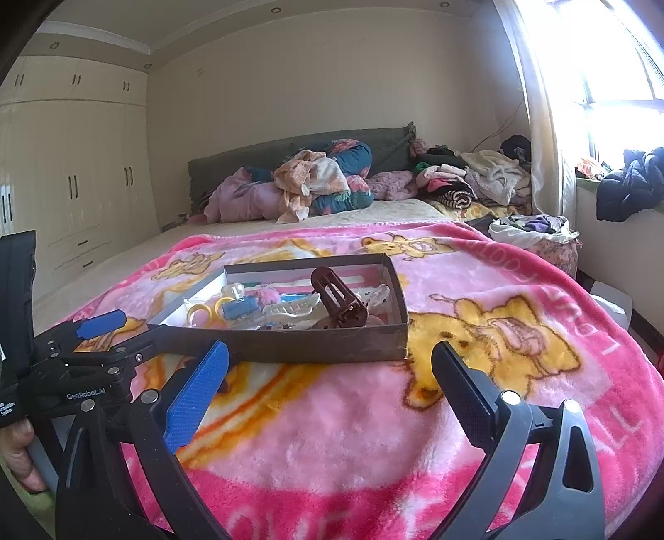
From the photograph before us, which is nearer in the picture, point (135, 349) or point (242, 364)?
point (135, 349)

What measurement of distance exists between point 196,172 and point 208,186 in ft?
0.799

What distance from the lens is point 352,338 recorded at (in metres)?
0.215

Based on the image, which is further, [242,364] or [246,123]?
[246,123]

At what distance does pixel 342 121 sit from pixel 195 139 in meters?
1.584

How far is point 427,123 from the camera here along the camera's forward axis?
6.401 feet

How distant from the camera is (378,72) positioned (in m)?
1.829

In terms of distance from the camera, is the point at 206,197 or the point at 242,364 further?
the point at 206,197

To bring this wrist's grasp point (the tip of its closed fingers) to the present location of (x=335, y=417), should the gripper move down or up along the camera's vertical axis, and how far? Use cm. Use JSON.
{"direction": "down", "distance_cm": 7.5}

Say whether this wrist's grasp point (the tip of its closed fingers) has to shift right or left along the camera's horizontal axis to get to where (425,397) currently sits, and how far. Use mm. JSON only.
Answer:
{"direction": "right", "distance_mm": 76}

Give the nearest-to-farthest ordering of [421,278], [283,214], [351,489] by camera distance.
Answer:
[351,489] → [421,278] → [283,214]

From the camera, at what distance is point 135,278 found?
1.802ft

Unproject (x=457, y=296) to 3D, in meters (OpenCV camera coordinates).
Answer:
(0.175, 0.032, 0.318)

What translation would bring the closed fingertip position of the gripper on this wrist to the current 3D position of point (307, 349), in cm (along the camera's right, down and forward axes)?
(-2.2, 3.3, 9.5)

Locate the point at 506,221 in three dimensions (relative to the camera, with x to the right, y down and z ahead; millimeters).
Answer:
(1069, -313, 1255)

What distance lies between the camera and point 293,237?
0.760 m

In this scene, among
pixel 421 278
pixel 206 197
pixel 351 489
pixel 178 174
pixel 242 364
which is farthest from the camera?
pixel 178 174

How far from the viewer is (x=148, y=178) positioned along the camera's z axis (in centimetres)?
233.8

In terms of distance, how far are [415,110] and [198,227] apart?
2.105 metres

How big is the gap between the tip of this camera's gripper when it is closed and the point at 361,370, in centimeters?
10.4

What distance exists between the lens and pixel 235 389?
21.2 centimetres

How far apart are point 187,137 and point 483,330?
3.041 metres

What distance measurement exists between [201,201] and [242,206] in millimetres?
1026

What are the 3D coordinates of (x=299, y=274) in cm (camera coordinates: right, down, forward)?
(-5.3, 0.3, 43.9)

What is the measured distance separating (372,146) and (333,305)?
200.8 centimetres

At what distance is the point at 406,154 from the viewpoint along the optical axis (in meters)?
1.871

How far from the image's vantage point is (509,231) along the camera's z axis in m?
1.074
